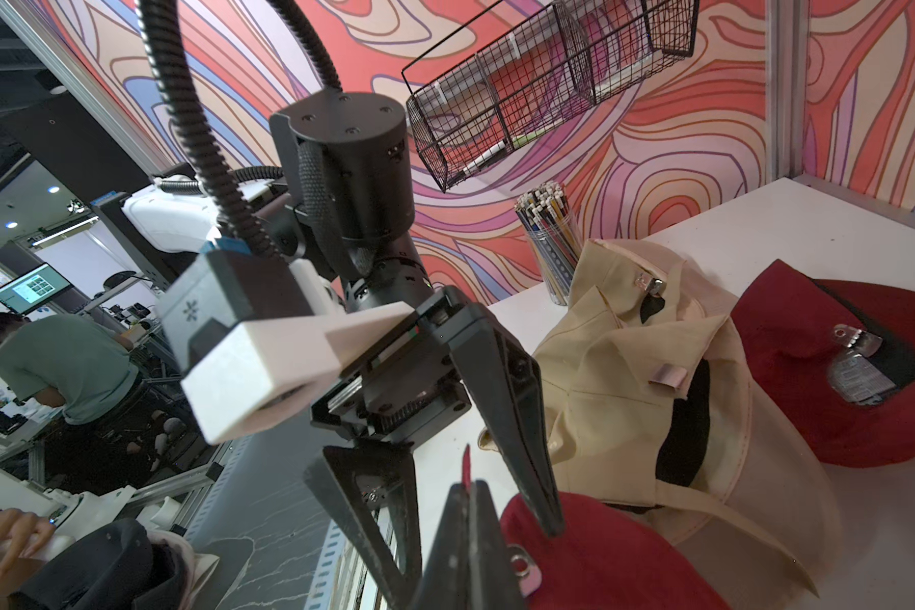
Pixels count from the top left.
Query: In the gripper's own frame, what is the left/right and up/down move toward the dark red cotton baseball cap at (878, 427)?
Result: 287mm right, 94mm down
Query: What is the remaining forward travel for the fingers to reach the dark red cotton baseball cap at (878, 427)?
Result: 121mm
